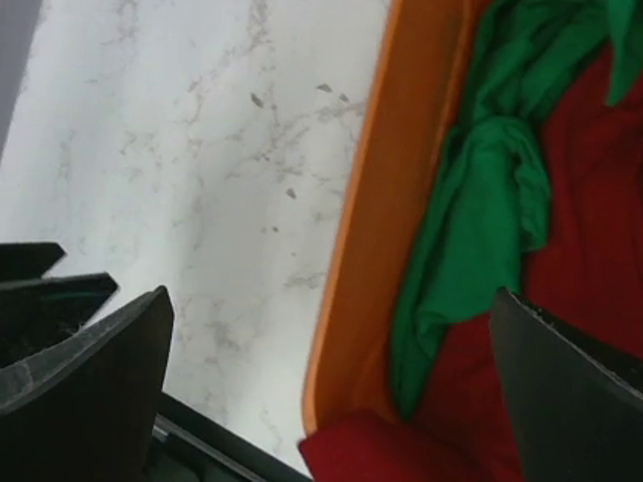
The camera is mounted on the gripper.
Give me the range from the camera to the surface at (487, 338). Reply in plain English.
The surface at (487, 338) is at a depth of 14.6in.
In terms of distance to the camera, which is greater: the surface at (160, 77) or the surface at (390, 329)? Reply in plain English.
Measured from the camera, the farther of the surface at (160, 77) and the surface at (390, 329) is the surface at (160, 77).
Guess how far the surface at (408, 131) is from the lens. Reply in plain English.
The surface at (408, 131) is at a depth of 13.4in.
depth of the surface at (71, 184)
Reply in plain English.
Measured from the camera, the surface at (71, 184) is 24.1in away.
